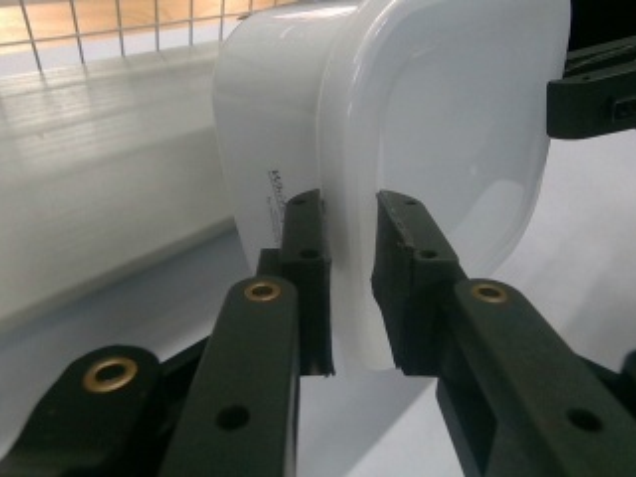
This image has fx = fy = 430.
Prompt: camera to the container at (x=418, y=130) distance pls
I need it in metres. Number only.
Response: 0.143

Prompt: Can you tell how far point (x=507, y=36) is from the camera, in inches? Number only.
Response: 5.8

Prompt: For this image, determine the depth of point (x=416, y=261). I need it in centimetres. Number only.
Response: 8.1

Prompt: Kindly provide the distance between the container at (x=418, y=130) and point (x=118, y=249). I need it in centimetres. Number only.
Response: 14.2

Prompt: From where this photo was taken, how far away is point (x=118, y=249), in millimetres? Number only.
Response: 197

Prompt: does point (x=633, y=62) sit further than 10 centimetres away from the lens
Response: yes

